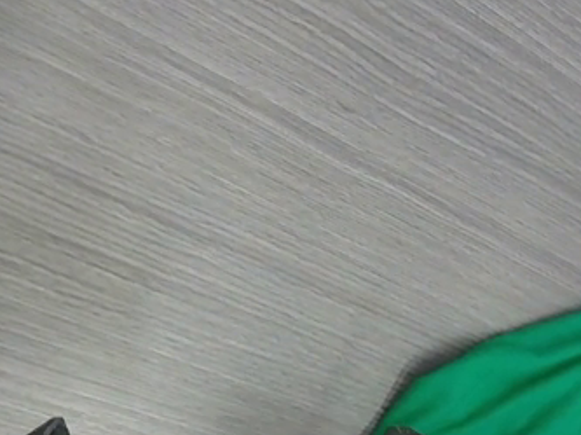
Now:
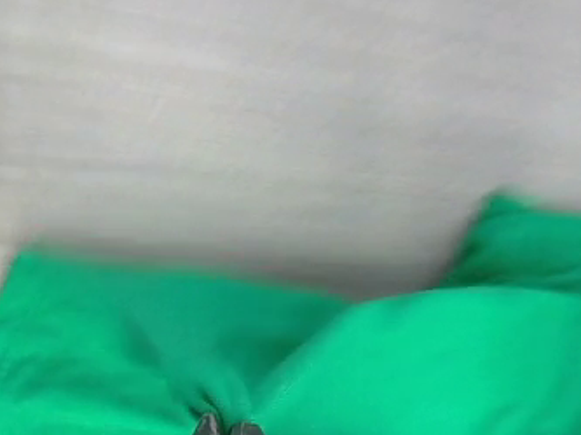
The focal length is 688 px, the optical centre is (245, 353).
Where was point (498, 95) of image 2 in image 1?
out of view
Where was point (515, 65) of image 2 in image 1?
out of view
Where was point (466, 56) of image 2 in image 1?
out of view
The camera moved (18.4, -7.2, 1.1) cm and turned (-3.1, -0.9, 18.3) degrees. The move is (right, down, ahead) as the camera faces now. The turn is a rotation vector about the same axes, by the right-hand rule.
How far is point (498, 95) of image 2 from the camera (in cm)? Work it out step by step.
In image 1: out of view, so can't triangulate
Depth by eye ≈ 43.4 cm
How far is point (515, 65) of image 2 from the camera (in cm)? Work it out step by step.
In image 1: out of view, so can't triangulate
Depth by eye ≈ 43.6 cm
